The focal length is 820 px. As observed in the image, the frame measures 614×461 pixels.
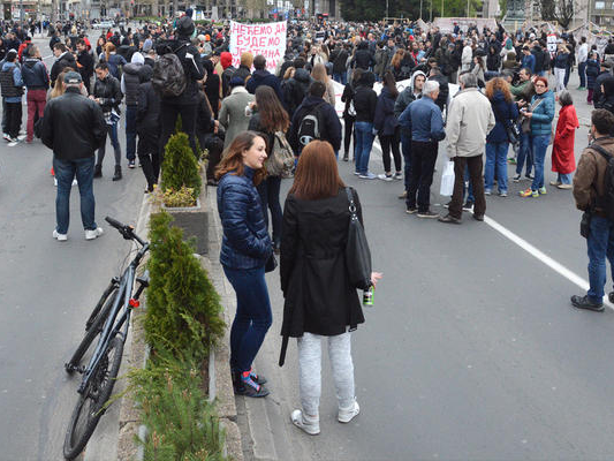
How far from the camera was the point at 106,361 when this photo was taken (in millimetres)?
5558

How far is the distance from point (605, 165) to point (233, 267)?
3852mm

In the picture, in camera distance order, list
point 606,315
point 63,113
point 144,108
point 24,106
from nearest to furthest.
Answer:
point 606,315
point 63,113
point 144,108
point 24,106

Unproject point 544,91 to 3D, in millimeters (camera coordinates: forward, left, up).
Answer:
(12317, -3540, 2071)

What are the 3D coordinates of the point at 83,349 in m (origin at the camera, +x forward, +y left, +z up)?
(6.25, 1.70, -0.91)

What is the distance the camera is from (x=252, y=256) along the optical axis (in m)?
5.34

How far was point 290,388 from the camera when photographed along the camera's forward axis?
6097 millimetres

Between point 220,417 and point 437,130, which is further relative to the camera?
point 437,130

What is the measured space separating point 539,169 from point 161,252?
26.7 feet

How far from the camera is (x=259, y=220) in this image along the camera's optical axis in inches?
211

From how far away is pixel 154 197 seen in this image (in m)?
9.14

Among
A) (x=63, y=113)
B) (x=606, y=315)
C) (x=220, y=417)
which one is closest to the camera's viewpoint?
(x=220, y=417)

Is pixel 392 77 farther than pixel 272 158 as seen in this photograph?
Yes

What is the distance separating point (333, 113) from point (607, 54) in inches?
869

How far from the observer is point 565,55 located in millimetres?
25676

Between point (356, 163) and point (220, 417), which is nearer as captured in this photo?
point (220, 417)

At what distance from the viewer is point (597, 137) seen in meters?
7.67

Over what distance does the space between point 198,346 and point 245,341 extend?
1.05 ft

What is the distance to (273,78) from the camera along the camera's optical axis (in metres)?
12.8

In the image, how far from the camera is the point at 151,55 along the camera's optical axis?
19.7 metres

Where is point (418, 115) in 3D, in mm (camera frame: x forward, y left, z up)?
(10666, -1446, 1484)

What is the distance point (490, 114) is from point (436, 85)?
0.80 metres

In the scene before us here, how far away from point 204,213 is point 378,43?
21.5 metres
